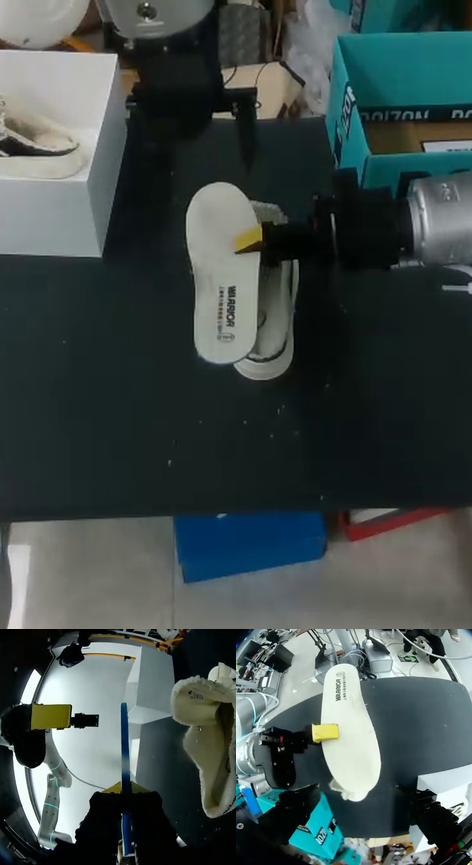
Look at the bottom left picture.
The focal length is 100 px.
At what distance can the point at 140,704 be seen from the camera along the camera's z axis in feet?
0.950

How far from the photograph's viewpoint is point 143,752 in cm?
59.2

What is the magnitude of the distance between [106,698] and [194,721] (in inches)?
62.12

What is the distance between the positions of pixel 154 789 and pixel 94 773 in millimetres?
1304

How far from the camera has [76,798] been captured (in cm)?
155.4

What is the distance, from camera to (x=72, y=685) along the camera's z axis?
142.8cm

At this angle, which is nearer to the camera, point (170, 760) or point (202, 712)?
point (202, 712)

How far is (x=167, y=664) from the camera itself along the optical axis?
27.5cm

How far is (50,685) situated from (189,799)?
7.425 ft

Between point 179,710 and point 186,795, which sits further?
point 186,795

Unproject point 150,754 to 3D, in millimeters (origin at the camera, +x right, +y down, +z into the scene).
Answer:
(158, 35, 496)

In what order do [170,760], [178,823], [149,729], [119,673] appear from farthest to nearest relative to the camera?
[119,673] → [149,729] → [170,760] → [178,823]

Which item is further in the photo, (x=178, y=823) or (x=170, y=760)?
(x=170, y=760)

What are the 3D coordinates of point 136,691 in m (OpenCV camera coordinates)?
(0.117, -0.368, 0.615)

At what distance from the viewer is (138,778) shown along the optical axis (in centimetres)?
64.9

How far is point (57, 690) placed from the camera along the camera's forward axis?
4.643 feet

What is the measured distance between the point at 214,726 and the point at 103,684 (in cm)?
171.7

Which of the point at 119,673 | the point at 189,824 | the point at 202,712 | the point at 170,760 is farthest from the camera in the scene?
the point at 119,673

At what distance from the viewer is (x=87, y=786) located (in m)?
1.564

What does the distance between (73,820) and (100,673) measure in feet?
9.080

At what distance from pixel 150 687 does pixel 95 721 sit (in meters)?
0.236

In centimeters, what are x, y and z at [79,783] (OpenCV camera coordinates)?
(-63.1, 59.5, 155.1)

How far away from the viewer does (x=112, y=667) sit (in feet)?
4.654
